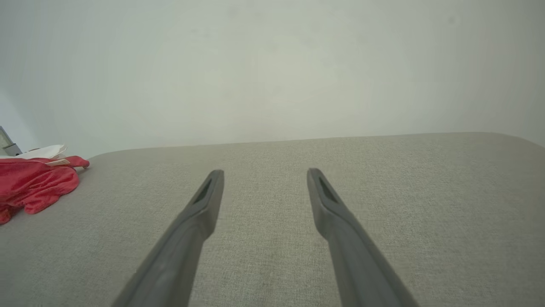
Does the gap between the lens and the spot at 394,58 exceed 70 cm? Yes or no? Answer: no
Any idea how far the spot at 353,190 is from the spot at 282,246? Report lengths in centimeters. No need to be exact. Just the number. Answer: 12
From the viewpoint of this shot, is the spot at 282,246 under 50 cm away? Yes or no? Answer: yes
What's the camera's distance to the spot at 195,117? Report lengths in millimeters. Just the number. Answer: 673
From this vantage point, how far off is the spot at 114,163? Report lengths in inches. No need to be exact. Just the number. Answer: 19
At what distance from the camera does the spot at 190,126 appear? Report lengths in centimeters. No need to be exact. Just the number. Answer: 69
